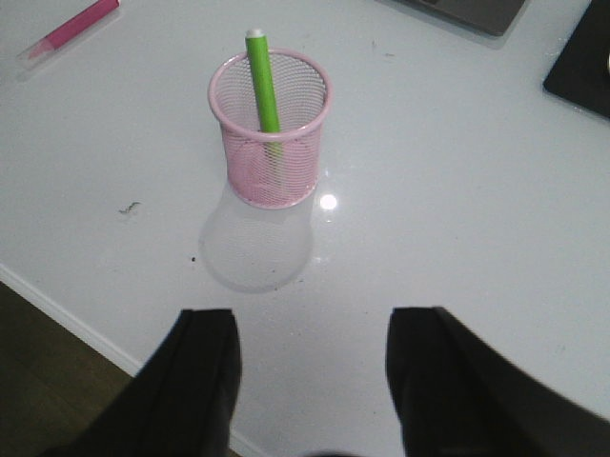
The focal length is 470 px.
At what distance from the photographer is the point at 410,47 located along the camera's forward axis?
513 mm

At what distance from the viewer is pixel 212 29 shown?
519 mm

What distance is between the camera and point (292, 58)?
1.182 feet

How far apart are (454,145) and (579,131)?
0.13 m

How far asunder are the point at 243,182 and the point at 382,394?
0.19 m

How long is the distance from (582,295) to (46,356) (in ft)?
3.73

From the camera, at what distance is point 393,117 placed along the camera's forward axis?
460mm

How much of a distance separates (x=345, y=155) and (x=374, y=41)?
0.536 feet

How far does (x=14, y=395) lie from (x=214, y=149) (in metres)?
0.97

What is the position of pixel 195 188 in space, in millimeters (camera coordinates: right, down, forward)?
(-93, -26, 411)

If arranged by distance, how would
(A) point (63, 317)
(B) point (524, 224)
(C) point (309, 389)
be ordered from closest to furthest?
1. (C) point (309, 389)
2. (A) point (63, 317)
3. (B) point (524, 224)

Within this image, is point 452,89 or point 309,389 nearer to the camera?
point 309,389

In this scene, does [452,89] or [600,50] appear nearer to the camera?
[452,89]

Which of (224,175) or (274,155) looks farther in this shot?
(224,175)

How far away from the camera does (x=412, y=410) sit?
0.299ft

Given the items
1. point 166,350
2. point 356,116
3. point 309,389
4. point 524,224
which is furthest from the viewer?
point 356,116

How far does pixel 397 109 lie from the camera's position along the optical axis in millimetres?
466

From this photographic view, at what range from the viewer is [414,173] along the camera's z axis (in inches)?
16.79

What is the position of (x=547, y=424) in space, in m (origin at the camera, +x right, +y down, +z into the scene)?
(0.037, 0.031, 0.072)

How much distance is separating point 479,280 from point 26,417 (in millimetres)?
1078

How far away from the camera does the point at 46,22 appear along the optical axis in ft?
1.69

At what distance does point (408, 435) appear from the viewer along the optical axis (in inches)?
3.76

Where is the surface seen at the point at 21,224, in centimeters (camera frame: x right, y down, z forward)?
(-23.0, 0.5, 38.8)
